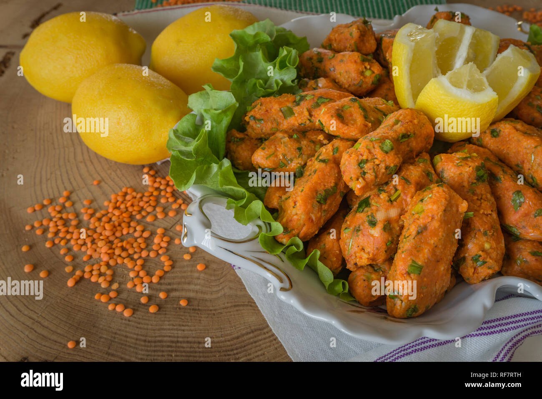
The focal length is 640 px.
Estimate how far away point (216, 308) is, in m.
0.512
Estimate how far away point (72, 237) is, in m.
0.559
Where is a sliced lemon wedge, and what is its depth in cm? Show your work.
Location: (412, 64)
Edges: (406, 107), (417, 25)
Size in pixels = sqrt((417 - 406)**2 + (107 - 25)**2) = 83 px
Physical size ~ 6.0 cm
Distance from the camera = focal length * physical size / size in pixels = 640 * 6.0 / 83 = 46.3 cm
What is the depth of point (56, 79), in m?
0.611
